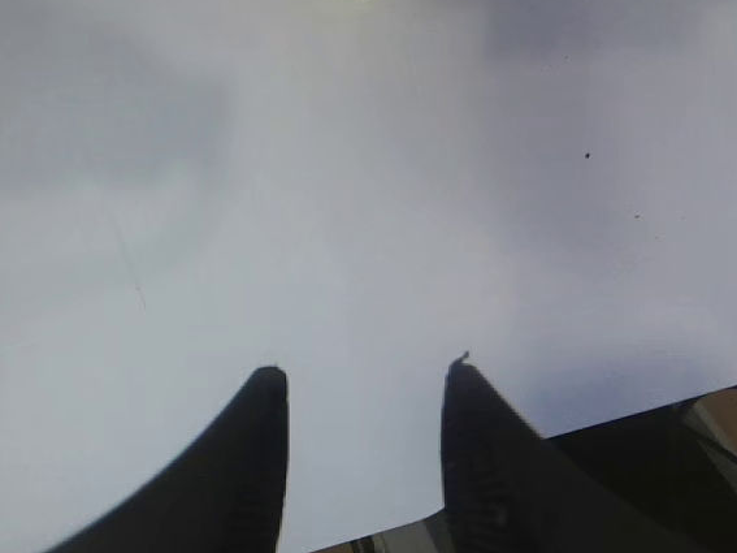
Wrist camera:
(1) Would you say the point at (142, 374) sits under 20 cm away from the camera?
(a) No (b) Yes
Solution: (a) No
(2) From where this photo was taken, how far away is the point at (429, 276)?
(a) 14.3 cm (b) 21.2 cm (c) 31.5 cm
Solution: (c) 31.5 cm
(3) Is the distance from the camera to the point at (273, 528) smaller than the distance from the camera to the point at (55, 450)?
(a) No (b) Yes
Solution: (b) Yes
(4) I'd like the distance from the camera to the point at (16, 355).
(a) 63.9 cm (b) 29.4 cm
Solution: (b) 29.4 cm
